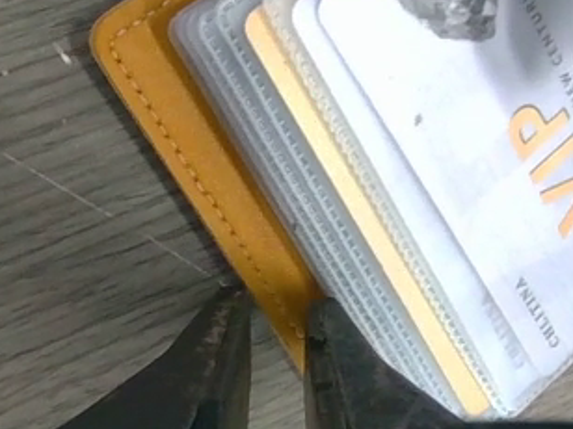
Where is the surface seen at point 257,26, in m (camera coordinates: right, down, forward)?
(-0.004, -0.028, 0.118)

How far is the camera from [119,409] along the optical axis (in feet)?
0.291

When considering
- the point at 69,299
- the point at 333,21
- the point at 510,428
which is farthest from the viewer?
the point at 69,299

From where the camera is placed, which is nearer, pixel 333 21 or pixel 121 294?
pixel 333 21

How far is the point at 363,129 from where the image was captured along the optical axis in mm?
126

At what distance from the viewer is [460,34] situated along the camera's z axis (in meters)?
0.128

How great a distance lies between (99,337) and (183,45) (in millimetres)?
55

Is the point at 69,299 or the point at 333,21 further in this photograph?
the point at 69,299

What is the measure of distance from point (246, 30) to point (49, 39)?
0.111 feet

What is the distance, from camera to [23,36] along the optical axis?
0.127 metres

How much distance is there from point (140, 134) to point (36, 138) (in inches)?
0.67

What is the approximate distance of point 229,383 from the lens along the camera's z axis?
10.6 centimetres

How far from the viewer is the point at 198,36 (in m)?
0.120

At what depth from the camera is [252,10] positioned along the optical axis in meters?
0.118

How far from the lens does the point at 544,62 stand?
0.135m

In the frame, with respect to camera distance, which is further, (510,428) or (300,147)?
(300,147)

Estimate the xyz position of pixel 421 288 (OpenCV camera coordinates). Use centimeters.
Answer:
(2.3, 1.3, 13.7)

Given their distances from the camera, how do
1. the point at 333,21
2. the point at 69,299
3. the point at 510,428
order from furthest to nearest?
the point at 69,299 → the point at 333,21 → the point at 510,428

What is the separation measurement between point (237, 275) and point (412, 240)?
1.36 inches

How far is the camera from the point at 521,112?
0.135 m

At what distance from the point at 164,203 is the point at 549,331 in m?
0.074

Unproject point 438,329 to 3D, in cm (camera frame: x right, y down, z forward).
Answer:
(2.6, 2.0, 14.0)
